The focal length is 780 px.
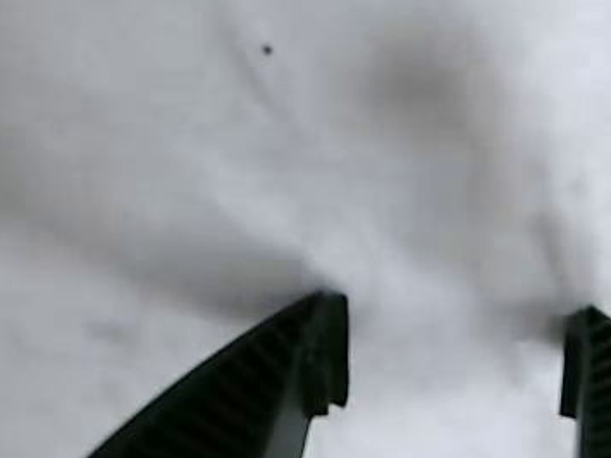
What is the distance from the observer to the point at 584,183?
10.9 centimetres

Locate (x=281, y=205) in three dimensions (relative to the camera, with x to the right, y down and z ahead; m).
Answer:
(-0.004, -0.003, 0.117)

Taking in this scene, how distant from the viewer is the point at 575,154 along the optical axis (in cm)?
10.6

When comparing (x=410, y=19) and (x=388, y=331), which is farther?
(x=388, y=331)

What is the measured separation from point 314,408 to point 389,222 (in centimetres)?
3.1

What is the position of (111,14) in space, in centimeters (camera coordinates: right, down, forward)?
(-2.4, -2.7, 9.9)

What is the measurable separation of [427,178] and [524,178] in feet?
0.046

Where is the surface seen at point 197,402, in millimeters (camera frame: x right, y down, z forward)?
(-14, 23, 104)

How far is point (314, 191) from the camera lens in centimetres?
11.5

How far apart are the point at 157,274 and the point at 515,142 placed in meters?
0.060

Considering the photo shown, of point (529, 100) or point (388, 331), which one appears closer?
point (529, 100)

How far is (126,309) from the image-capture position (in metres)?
0.132

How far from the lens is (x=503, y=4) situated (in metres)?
0.094

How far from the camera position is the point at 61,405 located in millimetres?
148

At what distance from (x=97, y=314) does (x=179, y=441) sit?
0.139ft

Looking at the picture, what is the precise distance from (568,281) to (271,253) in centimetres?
4.8

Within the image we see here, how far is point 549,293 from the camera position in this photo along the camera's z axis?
0.123 metres

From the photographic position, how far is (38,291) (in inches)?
5.16

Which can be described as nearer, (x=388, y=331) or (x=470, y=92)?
(x=470, y=92)

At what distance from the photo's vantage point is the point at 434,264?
0.398ft
